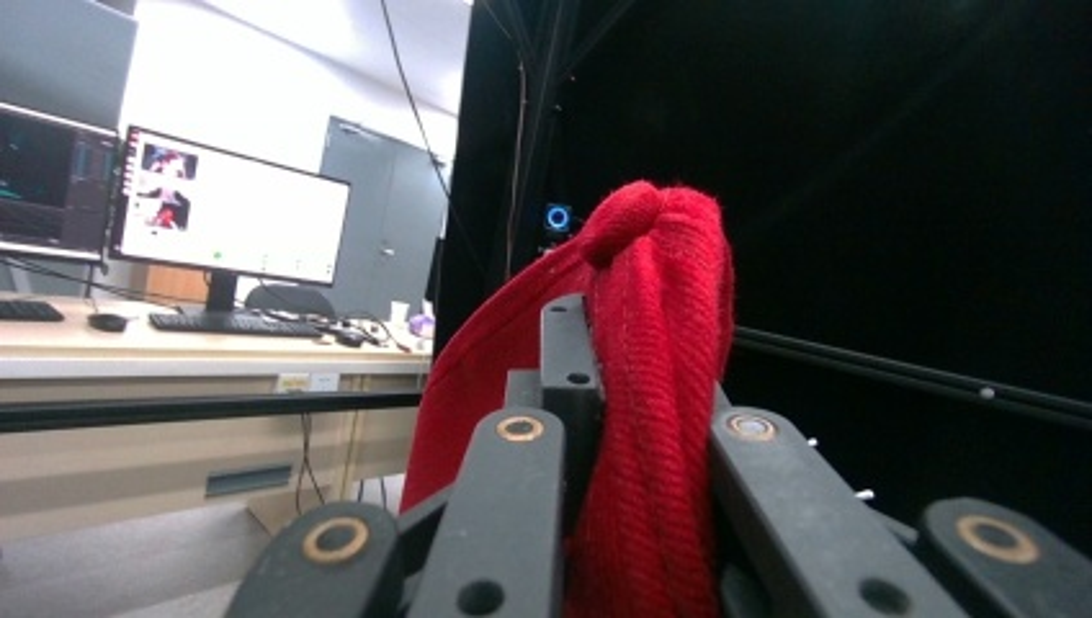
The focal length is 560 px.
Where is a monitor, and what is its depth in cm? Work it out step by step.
Position in the image: (225, 204)
Opposite edges: (209, 285), (243, 158)
Span in the image = sqrt((243 - 209)^2 + (285 - 158)^2) = 131 px
Real span ≈ 40.3 cm
Depth = focal length * real span / span in the image = 560 * 40.3 / 131 = 172.3 cm
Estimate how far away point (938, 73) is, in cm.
96.3
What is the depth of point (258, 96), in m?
4.066
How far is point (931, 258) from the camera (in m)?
0.973
